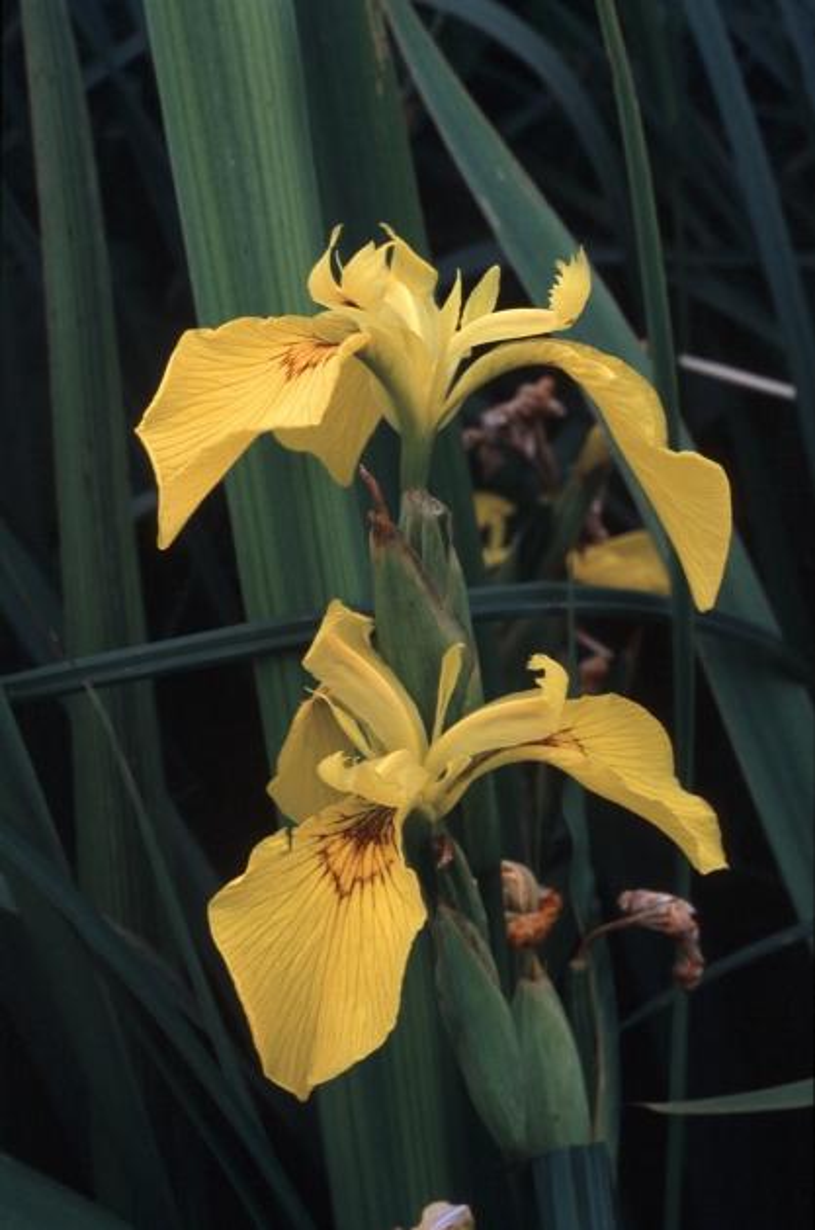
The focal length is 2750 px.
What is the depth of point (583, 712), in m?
0.43
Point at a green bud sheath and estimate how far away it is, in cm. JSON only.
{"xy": [479, 1029], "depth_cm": 42.4}
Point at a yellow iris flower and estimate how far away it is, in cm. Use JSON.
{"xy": [407, 388], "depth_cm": 43.7}
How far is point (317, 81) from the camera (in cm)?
54.6
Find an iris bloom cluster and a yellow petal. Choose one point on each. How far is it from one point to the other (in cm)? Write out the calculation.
Iris bloom cluster: at (362, 712), depth: about 42.6 cm
Yellow petal: at (319, 943), depth: about 40.1 cm
Offset in the image plane: about 3.3 cm
Depth offset = 42.6 - 40.1 = 2.5 cm
Straight-line distance = sqrt(offset in the image plane^2 + depth offset^2) = sqrt(3.3^2 + 2.5^2) = 4.1 cm
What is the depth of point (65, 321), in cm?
52.9
